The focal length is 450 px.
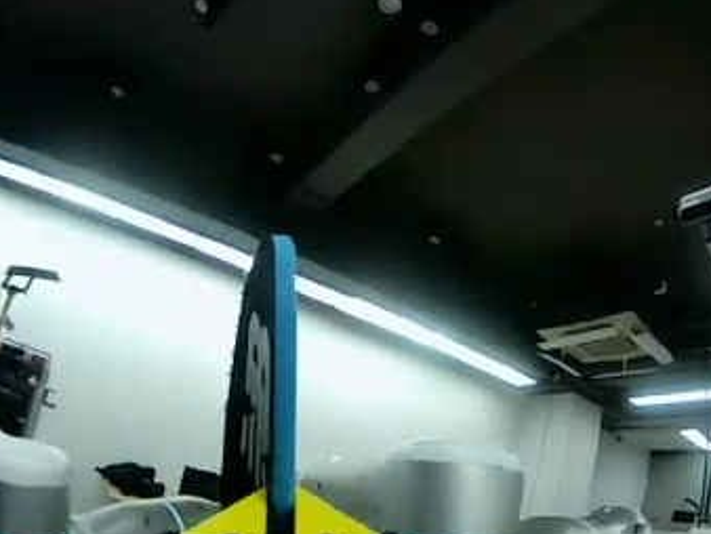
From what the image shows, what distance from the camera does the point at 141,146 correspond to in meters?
2.969

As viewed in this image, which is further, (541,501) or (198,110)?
(541,501)

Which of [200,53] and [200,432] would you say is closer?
[200,53]

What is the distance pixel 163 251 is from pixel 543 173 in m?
2.819

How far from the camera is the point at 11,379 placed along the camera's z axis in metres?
1.989

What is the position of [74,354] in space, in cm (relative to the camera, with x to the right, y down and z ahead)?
(-191.6, 55.6, 256.2)

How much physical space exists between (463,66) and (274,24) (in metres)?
1.082

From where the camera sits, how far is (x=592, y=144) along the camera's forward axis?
2.451 meters

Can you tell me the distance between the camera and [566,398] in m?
4.567

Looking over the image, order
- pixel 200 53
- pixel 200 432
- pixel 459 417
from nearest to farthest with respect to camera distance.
pixel 200 53, pixel 200 432, pixel 459 417

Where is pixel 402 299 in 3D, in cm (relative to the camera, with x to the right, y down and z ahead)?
(40.8, 27.1, 379.3)

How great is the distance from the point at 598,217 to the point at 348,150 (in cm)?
194.0

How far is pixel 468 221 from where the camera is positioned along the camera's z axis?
348.6 cm

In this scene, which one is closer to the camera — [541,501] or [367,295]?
[367,295]

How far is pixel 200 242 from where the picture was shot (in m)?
3.006

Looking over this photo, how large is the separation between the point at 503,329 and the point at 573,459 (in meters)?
1.895

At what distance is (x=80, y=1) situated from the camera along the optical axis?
6.614ft

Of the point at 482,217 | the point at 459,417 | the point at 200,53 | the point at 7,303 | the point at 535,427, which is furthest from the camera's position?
the point at 535,427

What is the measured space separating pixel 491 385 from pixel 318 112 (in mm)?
3247

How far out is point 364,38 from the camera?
7.338 feet

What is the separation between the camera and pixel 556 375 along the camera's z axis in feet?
14.890

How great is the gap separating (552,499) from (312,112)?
455.7 cm

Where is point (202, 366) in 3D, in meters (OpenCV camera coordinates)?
(-1.098, 0.715, 3.018)
